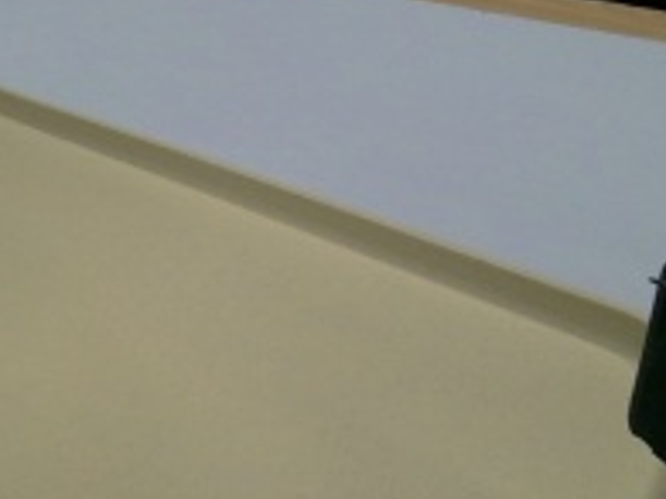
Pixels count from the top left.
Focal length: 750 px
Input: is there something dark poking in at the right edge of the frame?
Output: yes, there is
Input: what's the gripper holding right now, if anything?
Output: nothing that I can see
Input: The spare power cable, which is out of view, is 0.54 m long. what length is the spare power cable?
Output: 0.54 m
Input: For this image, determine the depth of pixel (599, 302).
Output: 25.4cm
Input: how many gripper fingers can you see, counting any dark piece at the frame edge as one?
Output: Just one is visible.
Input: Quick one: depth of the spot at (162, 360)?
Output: 24.6cm
